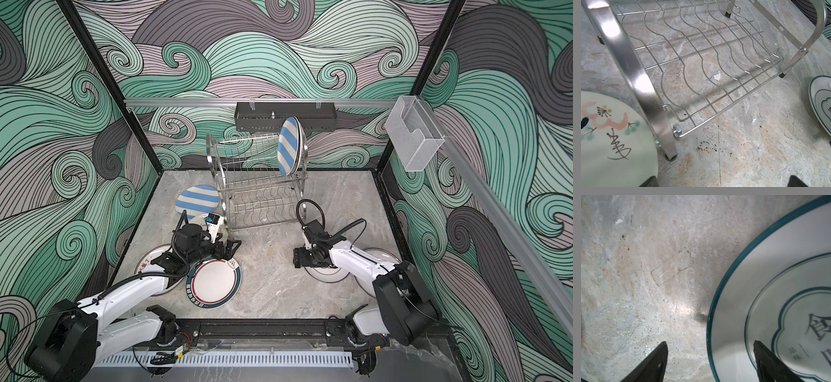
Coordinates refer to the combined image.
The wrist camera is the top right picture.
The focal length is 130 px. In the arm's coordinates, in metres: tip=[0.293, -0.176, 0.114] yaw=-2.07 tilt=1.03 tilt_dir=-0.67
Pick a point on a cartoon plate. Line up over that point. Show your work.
Cartoon plate: pixel (586, 157)
Going straight down, the gripper lands at: (700, 186)
Error right in the picture ≈ -0.137 m
Error up in the picture ≈ 0.027 m
Picture right, in the arm's axes = (cos(yaw), sin(yaw)) = (cos(-2.07), sin(-2.07)) = (-0.479, -0.878)
Picture up, in the arm's axes = (-sin(yaw), cos(yaw)) = (0.878, -0.479)
Move = error right × picture right + error up × picture up = -0.137 × (-0.479, -0.878) + 0.027 × (0.878, -0.479) = (0.089, 0.107) m
Goal = tip + move = (0.293, -0.176) + (0.089, 0.107) = (0.382, -0.069) m
Length of the move = √(0.089² + 0.107²) = 0.139 m
Lined up to begin with (within 0.02 m)? 0.139 ≥ 0.02, so no
